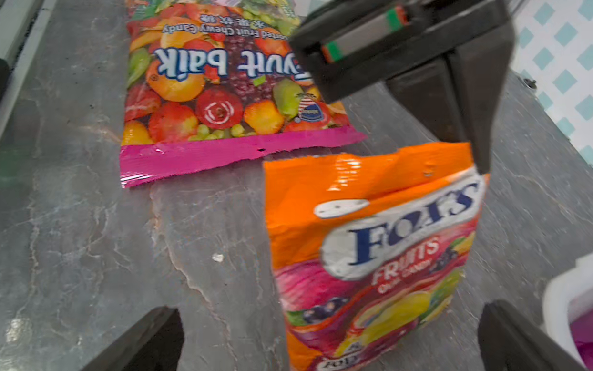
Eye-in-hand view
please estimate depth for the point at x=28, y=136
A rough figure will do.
280 mm.
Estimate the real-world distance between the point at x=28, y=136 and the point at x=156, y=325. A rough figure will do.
267 mm.
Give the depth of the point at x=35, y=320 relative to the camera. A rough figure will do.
220 mm.
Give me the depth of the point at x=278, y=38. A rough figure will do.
364 mm.
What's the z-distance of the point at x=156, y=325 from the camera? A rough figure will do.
94 mm.
